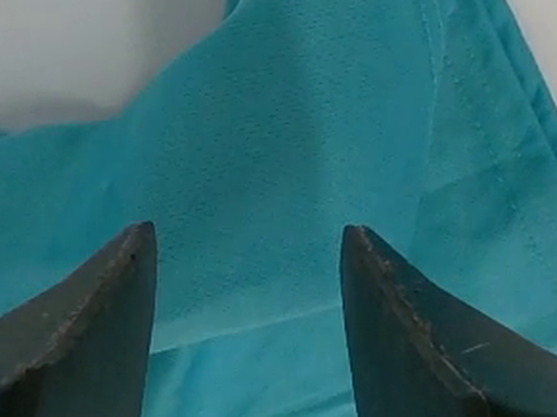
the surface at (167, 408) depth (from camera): 27.2 centimetres.
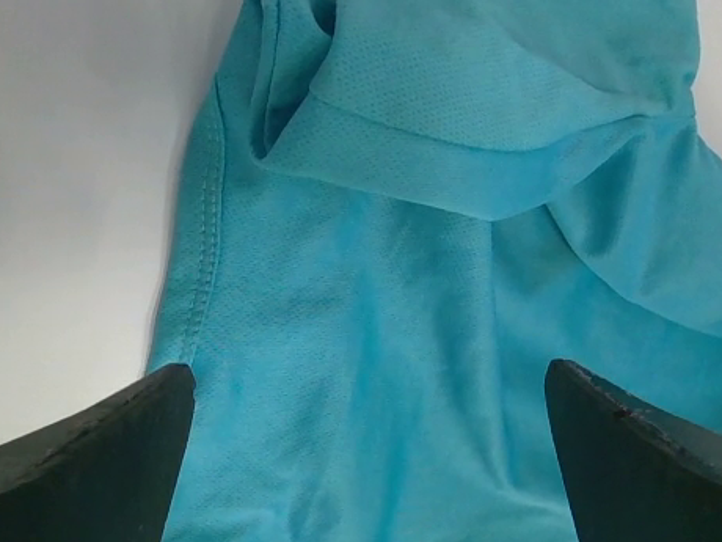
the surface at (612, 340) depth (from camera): 28.7 centimetres.
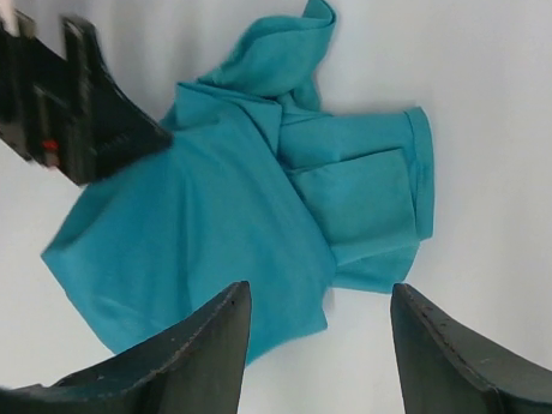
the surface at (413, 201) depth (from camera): 36.3 centimetres.
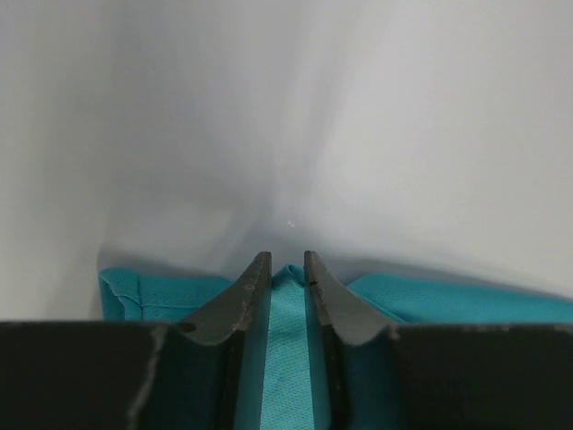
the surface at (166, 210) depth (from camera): 16.3 centimetres.
